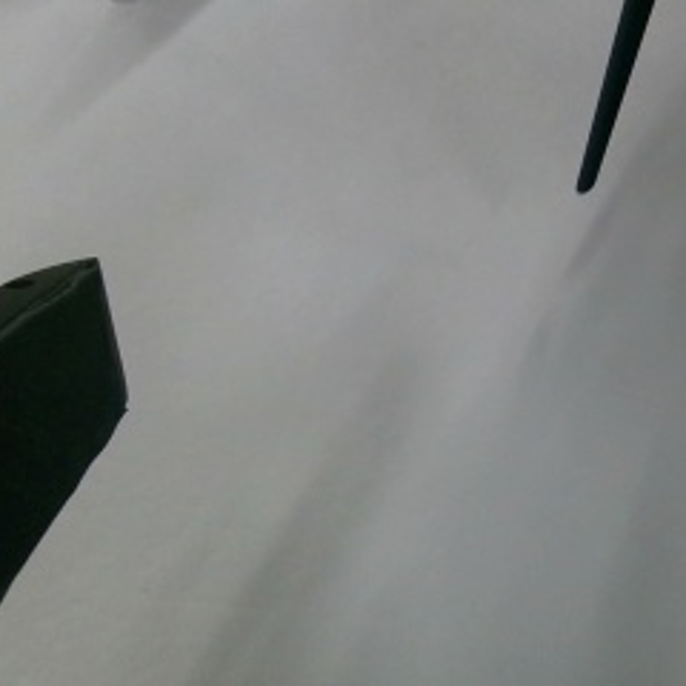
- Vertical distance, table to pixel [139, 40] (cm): 0.0
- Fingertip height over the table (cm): 8.6
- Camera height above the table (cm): 18.1
